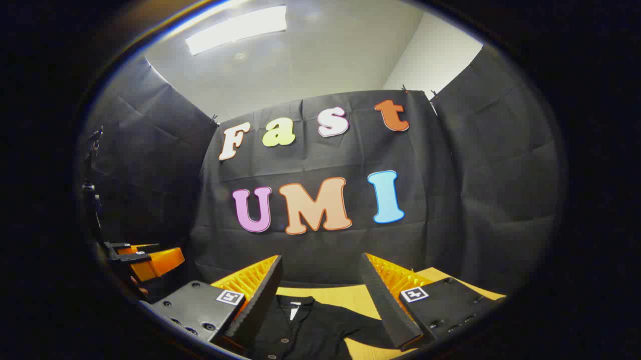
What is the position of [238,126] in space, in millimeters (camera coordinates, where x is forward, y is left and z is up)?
(1045, 596, 593)

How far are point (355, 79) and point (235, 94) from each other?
1.62 meters

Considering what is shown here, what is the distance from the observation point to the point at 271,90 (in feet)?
5.62

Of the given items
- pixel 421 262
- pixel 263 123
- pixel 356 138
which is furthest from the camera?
pixel 263 123

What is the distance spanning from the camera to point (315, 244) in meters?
0.82

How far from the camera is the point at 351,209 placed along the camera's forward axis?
81.0 cm

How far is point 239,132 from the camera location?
1024 millimetres

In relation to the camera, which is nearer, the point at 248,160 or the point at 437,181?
the point at 437,181

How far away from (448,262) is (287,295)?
2.940 ft

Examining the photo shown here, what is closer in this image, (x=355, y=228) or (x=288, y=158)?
(x=355, y=228)

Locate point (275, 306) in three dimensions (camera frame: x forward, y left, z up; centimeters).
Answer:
(48.3, 16.3, -49.1)

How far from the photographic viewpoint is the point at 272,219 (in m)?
0.88

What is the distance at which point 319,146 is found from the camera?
0.90 metres

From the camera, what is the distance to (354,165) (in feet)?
2.77

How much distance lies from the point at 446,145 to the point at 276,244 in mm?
1230

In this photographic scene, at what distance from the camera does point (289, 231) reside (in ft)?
2.80

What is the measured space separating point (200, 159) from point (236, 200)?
47.6 centimetres

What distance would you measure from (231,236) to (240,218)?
151mm

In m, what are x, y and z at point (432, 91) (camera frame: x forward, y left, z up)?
(0.813, -0.933, 0.959)

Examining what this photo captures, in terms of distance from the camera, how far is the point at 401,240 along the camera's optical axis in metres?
0.73

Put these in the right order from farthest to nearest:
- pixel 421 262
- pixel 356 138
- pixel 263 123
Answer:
pixel 263 123 > pixel 356 138 > pixel 421 262

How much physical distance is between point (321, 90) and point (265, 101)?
79.6cm

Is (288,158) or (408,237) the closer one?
(408,237)
